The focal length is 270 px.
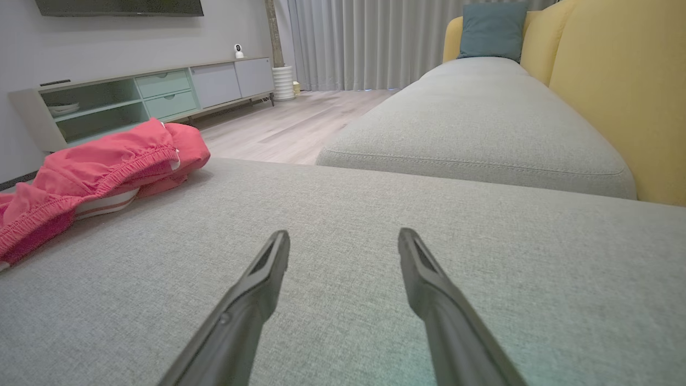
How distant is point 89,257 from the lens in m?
0.216

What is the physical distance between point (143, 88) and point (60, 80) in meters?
0.479

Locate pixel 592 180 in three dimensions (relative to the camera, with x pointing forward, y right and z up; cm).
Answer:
(39.2, 36.7, 1.9)

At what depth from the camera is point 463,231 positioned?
0.200 m

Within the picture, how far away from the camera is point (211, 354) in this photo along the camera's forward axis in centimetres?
5.7

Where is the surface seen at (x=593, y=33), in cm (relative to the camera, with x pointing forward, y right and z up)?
(75.4, 69.5, 44.5)

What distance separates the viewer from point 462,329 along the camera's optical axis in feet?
0.200

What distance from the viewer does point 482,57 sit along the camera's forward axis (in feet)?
7.003

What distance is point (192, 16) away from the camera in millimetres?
2426

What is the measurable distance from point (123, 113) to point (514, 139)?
2417 mm

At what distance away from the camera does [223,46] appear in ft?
9.339

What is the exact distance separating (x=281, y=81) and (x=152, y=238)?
3.408 metres

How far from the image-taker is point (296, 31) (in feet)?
12.493

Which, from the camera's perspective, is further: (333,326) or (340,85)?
(340,85)

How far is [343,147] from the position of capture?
554mm

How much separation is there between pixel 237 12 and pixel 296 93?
3.437 feet

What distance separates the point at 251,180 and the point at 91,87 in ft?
7.134

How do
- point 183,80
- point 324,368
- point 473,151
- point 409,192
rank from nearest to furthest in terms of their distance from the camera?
1. point 324,368
2. point 409,192
3. point 473,151
4. point 183,80

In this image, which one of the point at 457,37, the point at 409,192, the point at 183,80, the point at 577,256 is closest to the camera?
the point at 577,256

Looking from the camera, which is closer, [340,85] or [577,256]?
[577,256]

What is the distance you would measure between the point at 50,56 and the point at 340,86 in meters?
2.930

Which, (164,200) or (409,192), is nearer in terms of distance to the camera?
(409,192)

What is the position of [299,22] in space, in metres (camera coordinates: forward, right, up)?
(3.739, -0.580, 2.250)
